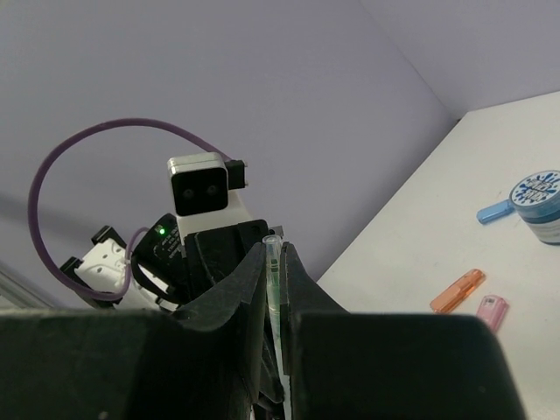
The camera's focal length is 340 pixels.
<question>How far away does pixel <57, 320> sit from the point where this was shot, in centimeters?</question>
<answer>about 3.4 centimeters</answer>
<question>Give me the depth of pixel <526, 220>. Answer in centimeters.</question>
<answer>about 42.4 centimeters</answer>
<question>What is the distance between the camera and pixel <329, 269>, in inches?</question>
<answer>about 32.6 inches</answer>
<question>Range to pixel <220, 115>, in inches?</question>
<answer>about 30.3 inches</answer>
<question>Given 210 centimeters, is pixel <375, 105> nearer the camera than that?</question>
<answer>yes</answer>
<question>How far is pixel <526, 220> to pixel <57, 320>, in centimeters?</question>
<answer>about 50.5 centimeters</answer>
